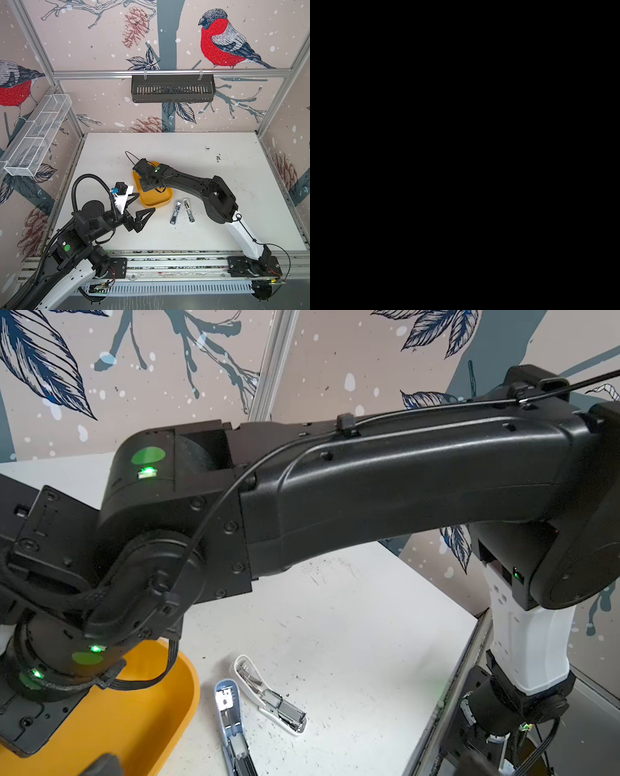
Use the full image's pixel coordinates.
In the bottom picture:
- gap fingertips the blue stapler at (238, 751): 27.9 cm
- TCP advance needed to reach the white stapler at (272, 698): 23.5 cm
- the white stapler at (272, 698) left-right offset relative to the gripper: left by 1.3 cm
